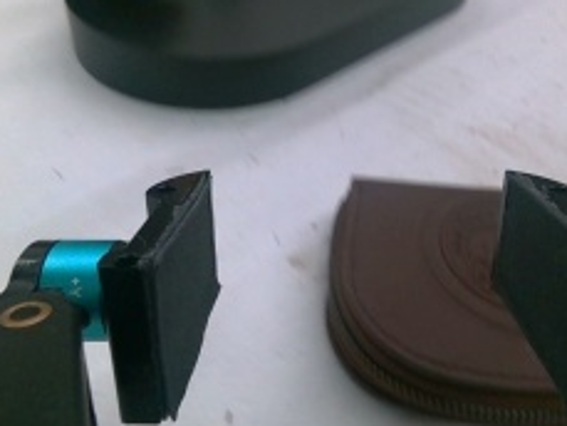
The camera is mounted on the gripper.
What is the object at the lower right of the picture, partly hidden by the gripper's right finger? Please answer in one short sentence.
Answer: It is a brown pouch with a zip around its curved edge.
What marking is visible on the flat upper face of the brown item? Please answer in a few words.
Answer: Concentric circular lines
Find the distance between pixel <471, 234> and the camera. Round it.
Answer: 7 in
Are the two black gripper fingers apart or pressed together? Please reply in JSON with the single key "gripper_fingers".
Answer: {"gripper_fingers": "apart"}
